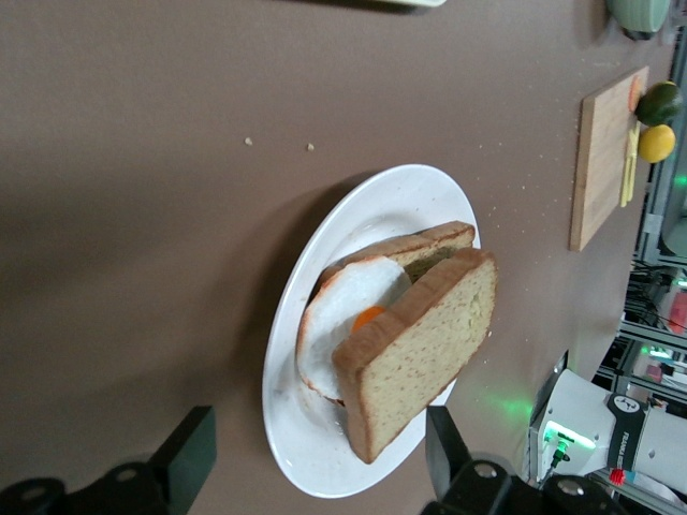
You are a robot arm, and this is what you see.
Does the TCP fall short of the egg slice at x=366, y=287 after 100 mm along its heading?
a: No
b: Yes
a
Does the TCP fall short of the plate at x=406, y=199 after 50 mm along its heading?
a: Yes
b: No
a
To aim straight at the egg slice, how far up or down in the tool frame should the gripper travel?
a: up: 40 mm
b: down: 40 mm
a
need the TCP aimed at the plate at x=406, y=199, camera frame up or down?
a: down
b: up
b
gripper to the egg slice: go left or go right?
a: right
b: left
a
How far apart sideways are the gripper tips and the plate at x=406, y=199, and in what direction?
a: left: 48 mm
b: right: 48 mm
b
